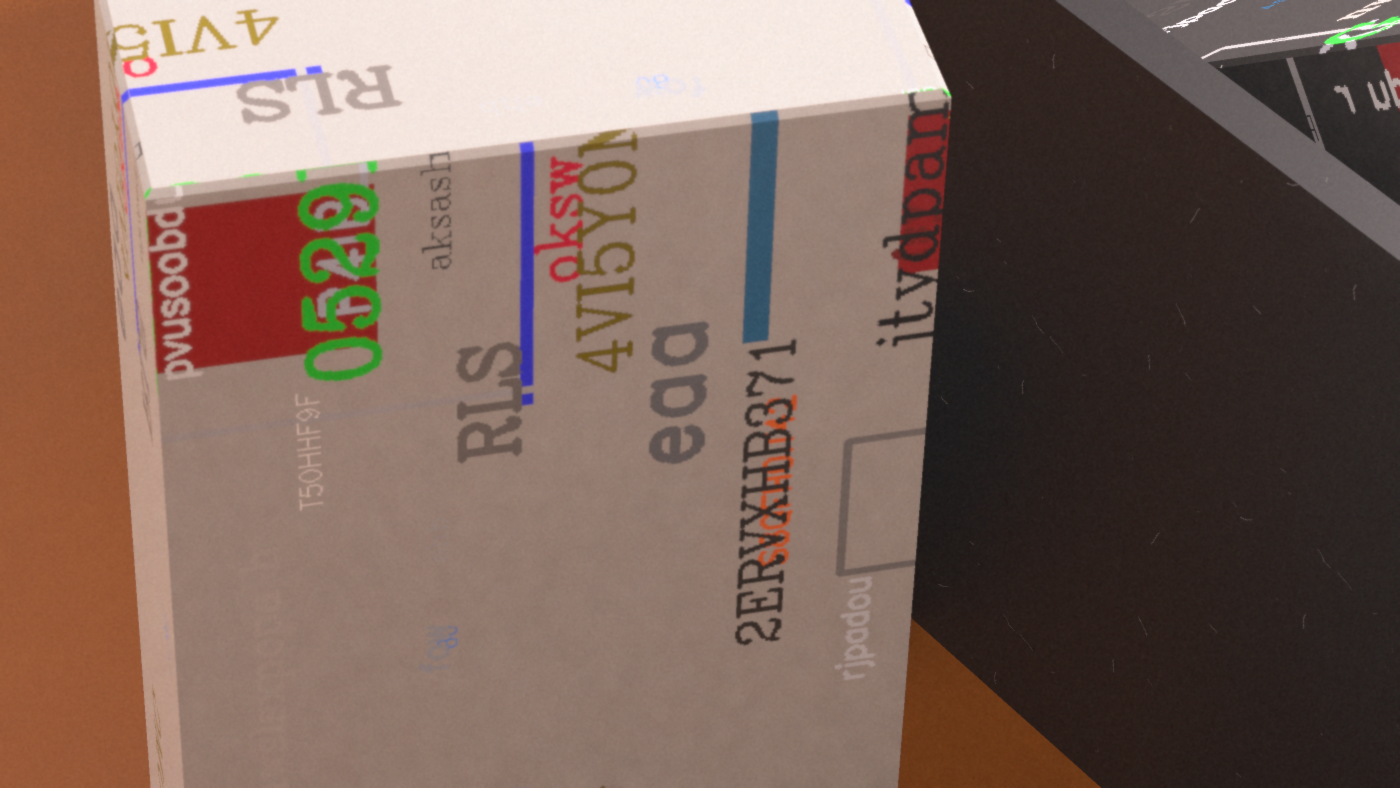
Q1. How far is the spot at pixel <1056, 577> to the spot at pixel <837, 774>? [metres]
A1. Approx. 0.083 m.

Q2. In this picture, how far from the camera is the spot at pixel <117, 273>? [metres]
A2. Approx. 0.541 m.

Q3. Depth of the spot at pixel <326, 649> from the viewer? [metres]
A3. Approx. 0.538 m.

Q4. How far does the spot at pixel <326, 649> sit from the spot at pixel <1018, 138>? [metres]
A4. Approx. 0.125 m.

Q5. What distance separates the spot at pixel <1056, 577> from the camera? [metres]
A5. Approx. 0.645 m.

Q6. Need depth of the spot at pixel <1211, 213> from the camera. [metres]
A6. Approx. 0.583 m.

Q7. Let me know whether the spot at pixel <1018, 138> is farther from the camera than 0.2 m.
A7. Yep.

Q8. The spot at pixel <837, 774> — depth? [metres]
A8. Approx. 0.572 m.

